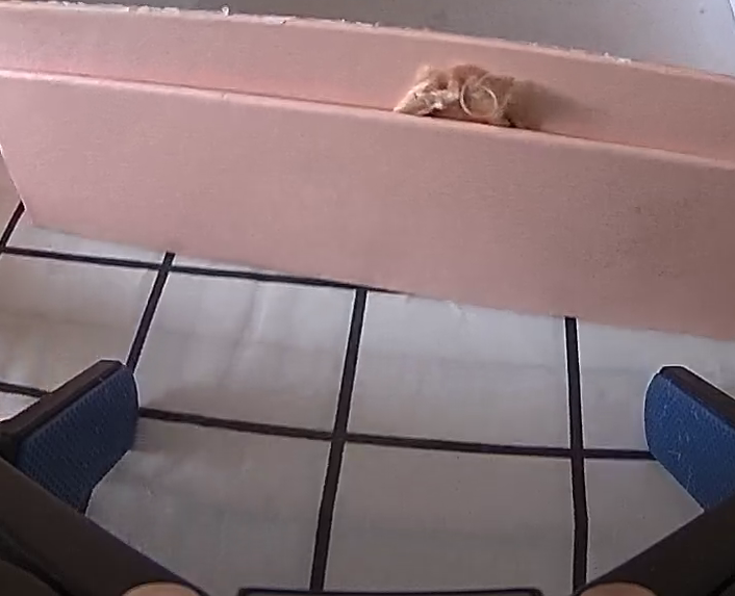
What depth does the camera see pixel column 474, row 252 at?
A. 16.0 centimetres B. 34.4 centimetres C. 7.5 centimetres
A
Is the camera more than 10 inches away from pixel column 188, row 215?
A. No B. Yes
A
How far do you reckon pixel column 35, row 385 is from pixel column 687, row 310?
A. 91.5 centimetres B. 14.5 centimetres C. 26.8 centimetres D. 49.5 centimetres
B
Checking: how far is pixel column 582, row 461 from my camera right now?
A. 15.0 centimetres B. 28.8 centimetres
A
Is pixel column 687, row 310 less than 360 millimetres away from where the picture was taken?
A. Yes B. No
A
